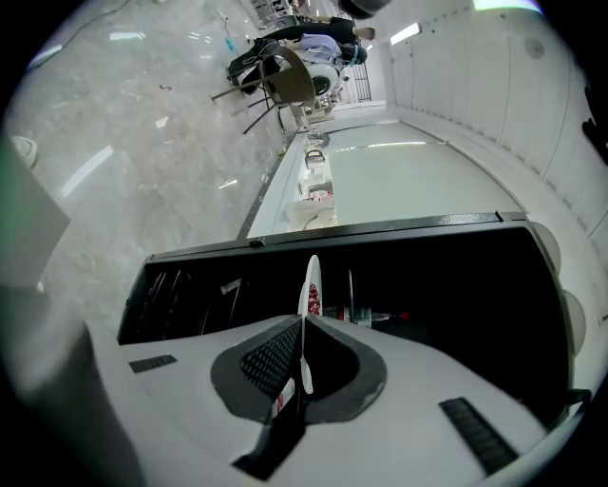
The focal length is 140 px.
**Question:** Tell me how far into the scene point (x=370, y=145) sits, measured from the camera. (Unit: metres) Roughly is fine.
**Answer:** Roughly 1.7 m.

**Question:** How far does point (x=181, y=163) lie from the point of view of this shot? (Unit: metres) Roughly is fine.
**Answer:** Roughly 0.5 m.

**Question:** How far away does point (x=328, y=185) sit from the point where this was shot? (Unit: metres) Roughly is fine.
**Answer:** Roughly 1.3 m.

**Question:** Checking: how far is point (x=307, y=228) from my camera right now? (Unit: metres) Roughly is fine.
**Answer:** Roughly 0.8 m.

